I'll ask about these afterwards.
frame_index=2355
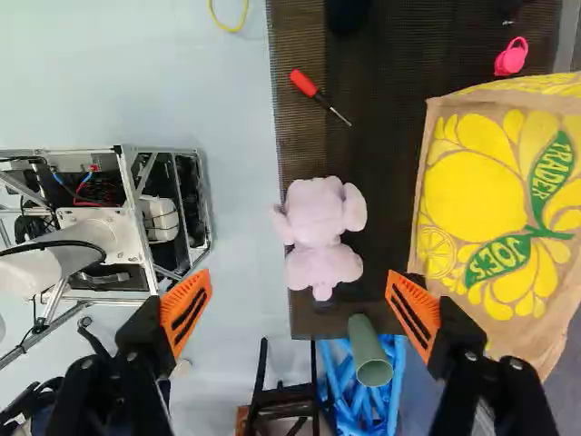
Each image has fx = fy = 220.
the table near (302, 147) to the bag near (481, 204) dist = 37.3 cm
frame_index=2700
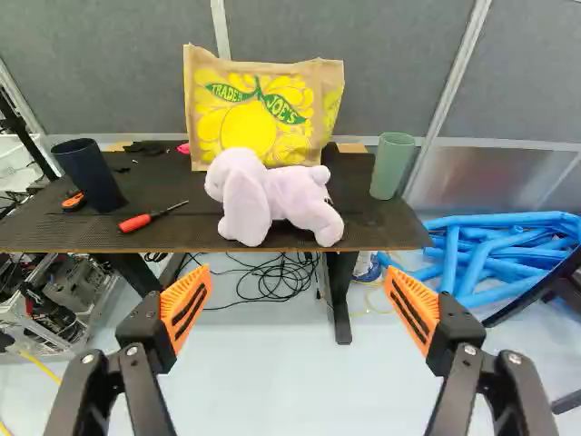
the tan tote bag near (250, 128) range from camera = 66.5 cm
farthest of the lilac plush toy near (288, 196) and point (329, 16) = Point (329, 16)
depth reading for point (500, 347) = 90.9 cm
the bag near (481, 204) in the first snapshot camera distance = 39.3 cm
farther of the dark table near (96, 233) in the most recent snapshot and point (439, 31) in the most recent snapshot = Point (439, 31) in the most recent snapshot
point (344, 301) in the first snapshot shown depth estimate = 63.6 cm
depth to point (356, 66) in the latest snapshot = 77.1 cm
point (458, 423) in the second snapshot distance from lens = 7.9 cm
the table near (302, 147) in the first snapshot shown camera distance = 50.4 cm
